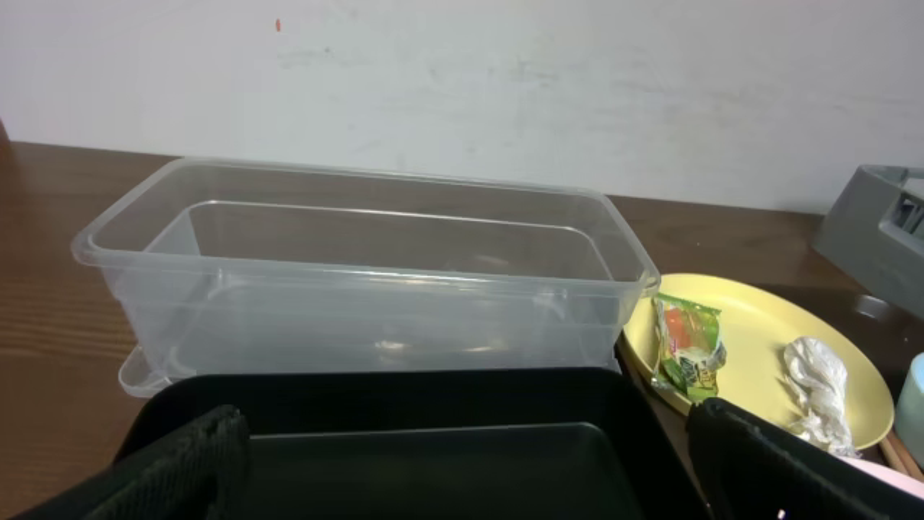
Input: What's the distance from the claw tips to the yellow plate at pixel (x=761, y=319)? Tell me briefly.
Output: Looks like 0.399 metres.
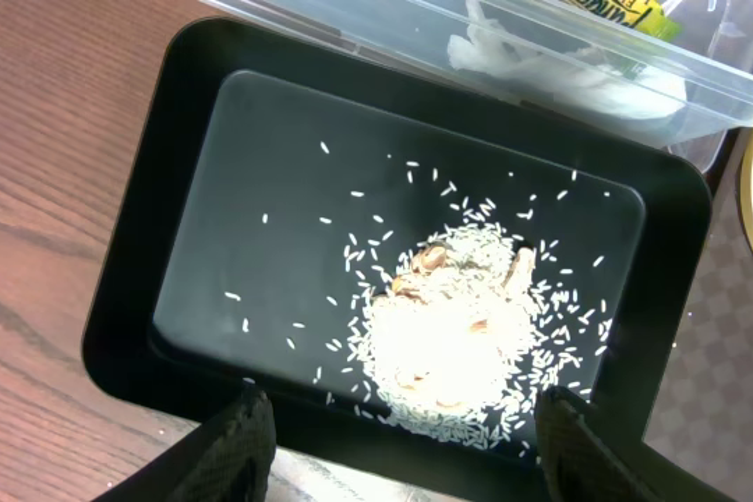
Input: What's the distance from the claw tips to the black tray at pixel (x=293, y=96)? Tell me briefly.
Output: Looks like 0.202 metres.
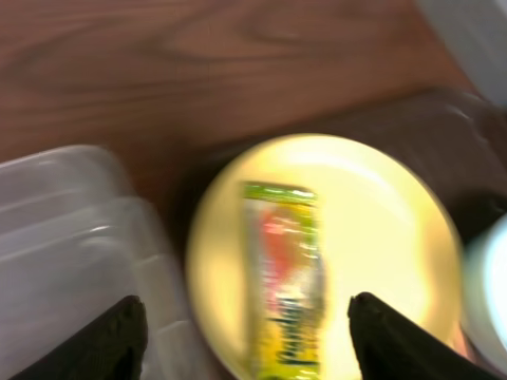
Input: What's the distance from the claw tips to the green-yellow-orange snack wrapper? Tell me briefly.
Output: Looks like 0.145 metres.
